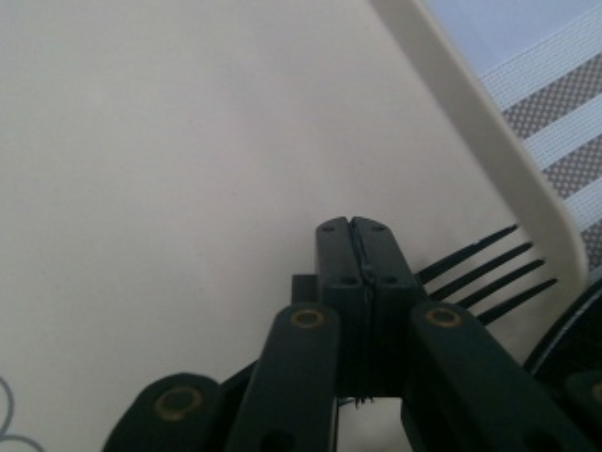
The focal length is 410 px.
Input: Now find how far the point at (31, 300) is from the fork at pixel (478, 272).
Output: Straight line: 13.3 centimeters.
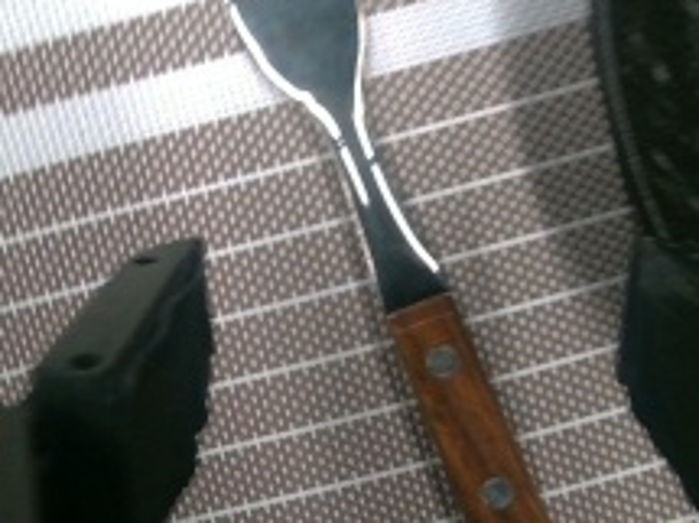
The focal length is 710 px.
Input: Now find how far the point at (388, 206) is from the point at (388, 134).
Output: Straight line: 1.4 centimeters.
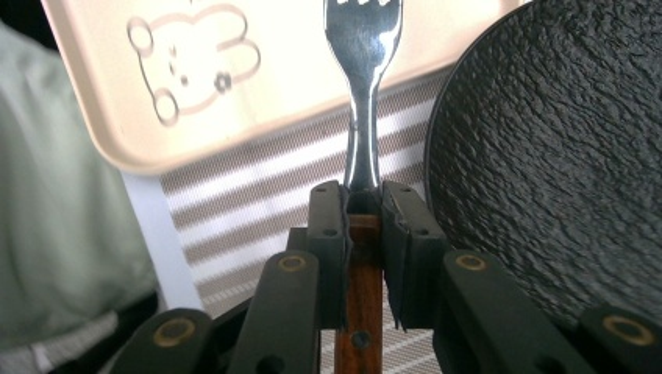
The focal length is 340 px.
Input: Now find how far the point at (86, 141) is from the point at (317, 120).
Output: Straight line: 18.8 centimeters.
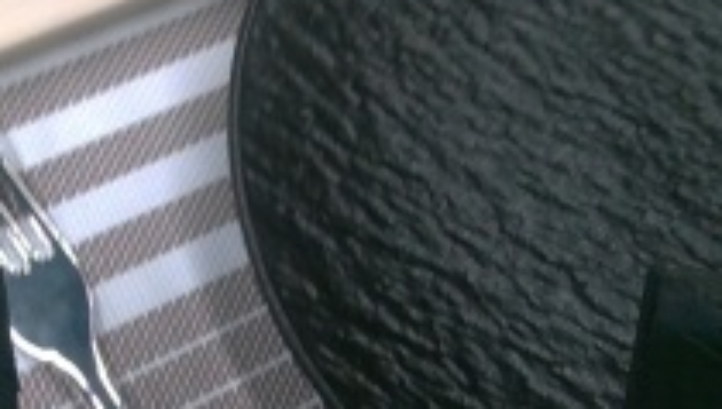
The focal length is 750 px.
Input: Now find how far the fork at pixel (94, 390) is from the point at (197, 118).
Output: Straight line: 7.3 centimeters.
